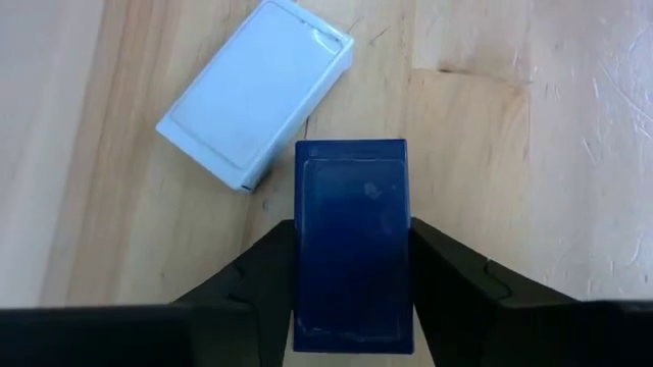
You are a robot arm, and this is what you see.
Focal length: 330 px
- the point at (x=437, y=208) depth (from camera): 4.5 in
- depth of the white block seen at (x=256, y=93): 4.2 in
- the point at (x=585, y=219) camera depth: 4.5 in
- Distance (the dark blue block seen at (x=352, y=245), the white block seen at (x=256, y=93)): 2.2 in
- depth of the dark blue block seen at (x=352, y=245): 3.7 in
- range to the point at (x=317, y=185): 3.8 in
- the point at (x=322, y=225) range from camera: 3.7 in
